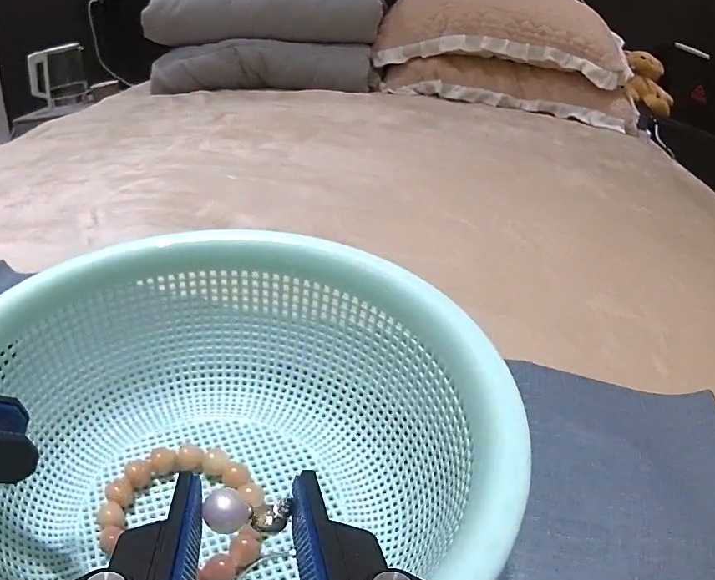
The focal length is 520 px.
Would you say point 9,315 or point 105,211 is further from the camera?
point 105,211

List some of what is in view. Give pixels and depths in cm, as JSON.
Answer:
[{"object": "pearl earring", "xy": [227, 513], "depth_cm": 12.6}]

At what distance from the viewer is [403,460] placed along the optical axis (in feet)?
0.616

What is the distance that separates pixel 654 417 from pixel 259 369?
21.9cm

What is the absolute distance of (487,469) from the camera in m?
0.131

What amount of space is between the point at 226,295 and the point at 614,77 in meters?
1.212

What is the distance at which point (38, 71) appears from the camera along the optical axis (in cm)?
136.9

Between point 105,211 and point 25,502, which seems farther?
point 105,211

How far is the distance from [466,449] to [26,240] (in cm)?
42.9

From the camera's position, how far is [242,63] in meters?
1.185

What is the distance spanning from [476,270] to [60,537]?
1.055 feet

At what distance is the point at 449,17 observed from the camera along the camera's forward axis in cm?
114.5

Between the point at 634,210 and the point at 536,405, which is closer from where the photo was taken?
the point at 536,405

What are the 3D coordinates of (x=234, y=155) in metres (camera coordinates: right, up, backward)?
(-0.149, 0.173, -0.625)

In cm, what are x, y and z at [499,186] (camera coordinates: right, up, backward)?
(16.8, 12.1, -57.7)

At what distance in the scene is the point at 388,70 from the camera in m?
1.228

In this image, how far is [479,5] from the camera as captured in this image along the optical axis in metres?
1.132

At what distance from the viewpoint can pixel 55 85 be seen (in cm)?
142.2
